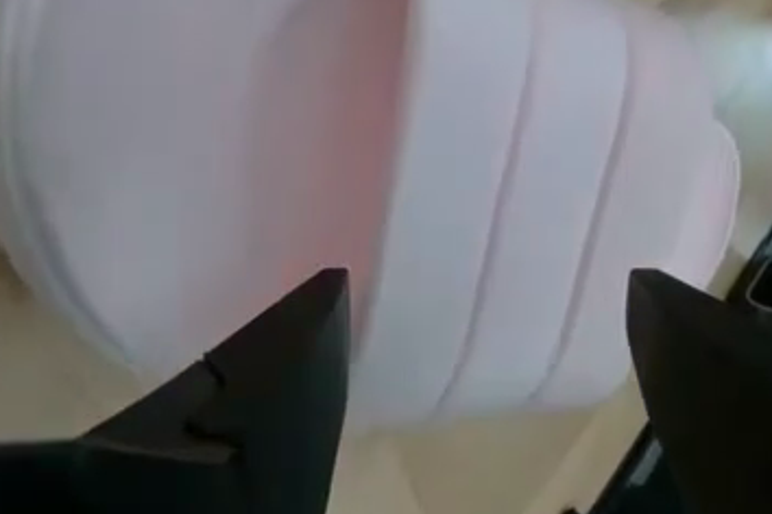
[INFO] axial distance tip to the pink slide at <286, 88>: 27 mm.
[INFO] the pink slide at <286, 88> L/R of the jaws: Left.
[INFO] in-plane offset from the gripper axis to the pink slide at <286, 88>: 35 mm left, 26 mm up.
